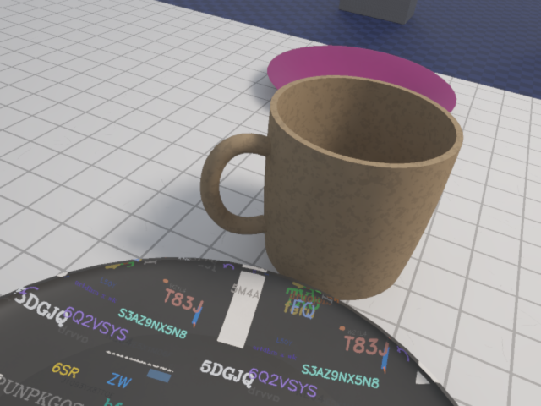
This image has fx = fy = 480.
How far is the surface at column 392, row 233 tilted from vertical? 3 degrees
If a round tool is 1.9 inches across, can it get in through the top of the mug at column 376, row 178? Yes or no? yes
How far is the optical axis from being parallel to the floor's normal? 53 degrees
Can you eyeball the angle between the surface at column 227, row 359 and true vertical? 90 degrees
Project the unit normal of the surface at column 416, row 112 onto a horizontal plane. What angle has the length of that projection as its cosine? 0 degrees
